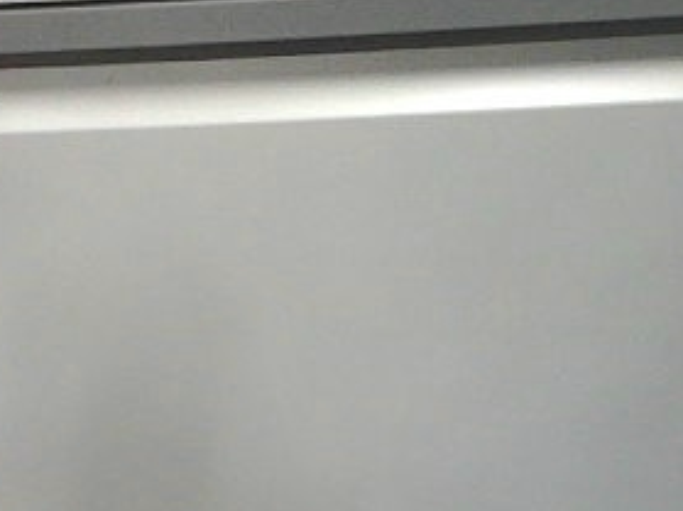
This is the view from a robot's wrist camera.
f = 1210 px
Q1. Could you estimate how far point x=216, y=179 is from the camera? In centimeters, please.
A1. The camera is 43.0 cm from point x=216, y=179.

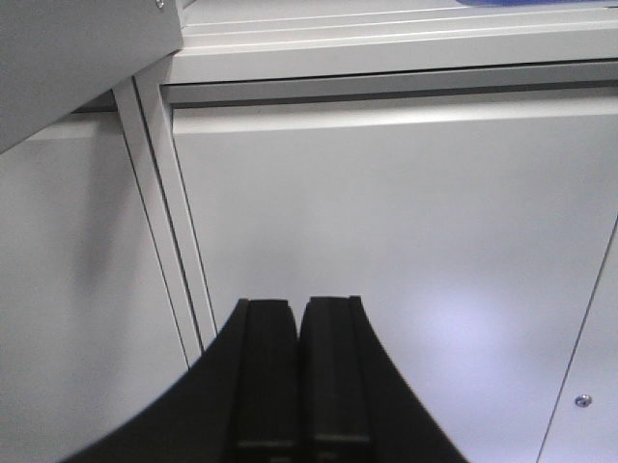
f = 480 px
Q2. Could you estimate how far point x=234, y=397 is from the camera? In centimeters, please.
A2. The camera is 7.5 cm from point x=234, y=397.

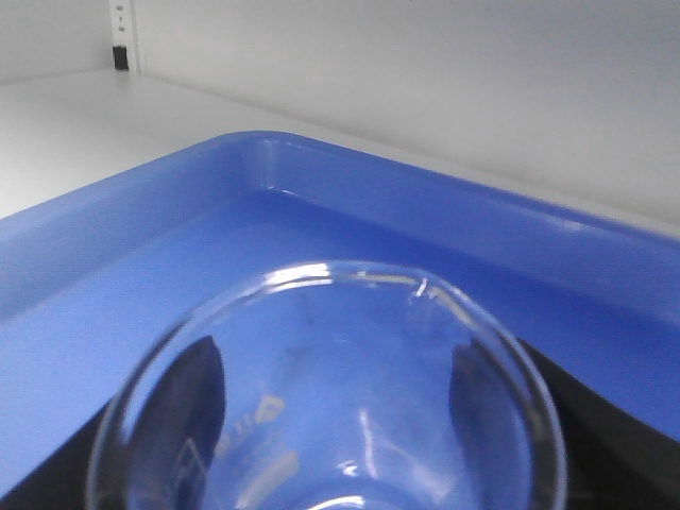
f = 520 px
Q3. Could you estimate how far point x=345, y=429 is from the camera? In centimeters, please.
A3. The camera is 11.6 cm from point x=345, y=429.

